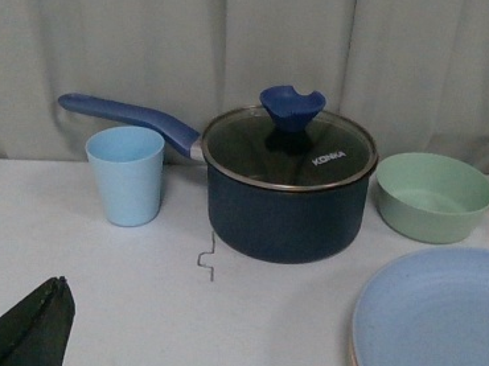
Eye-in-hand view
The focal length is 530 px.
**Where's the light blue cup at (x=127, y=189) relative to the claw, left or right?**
Left, no doubt.

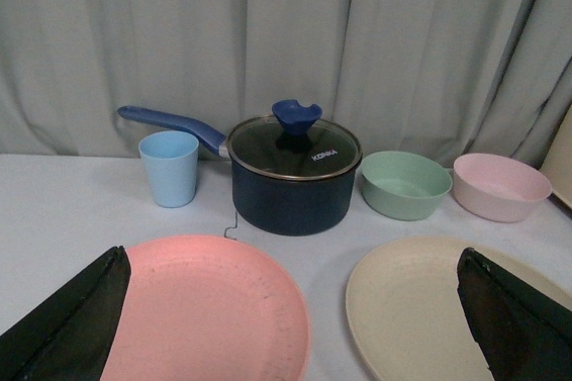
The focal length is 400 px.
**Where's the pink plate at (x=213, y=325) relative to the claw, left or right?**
Left, no doubt.

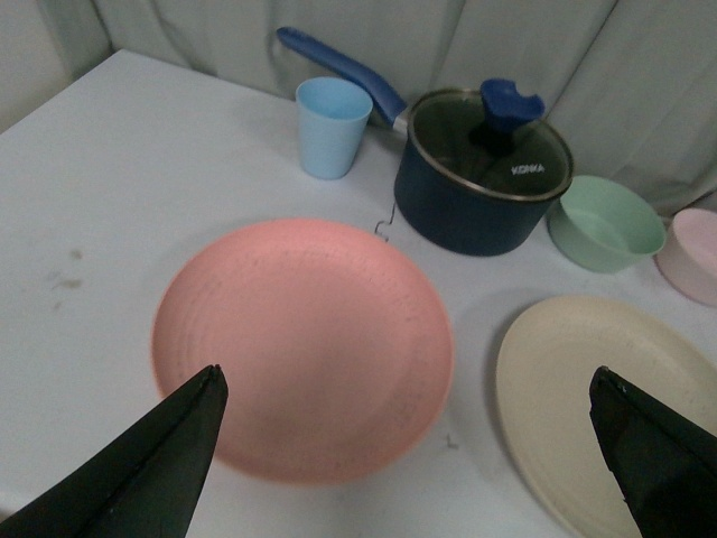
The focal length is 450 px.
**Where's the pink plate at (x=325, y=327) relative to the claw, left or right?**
Left, no doubt.

